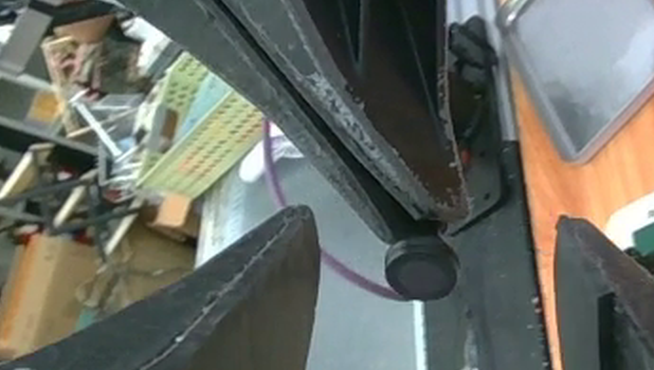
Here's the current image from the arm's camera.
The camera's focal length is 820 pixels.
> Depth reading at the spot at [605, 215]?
0.507 m.
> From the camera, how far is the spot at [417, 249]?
0.173 m.
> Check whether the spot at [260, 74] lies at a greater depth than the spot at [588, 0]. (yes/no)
No.
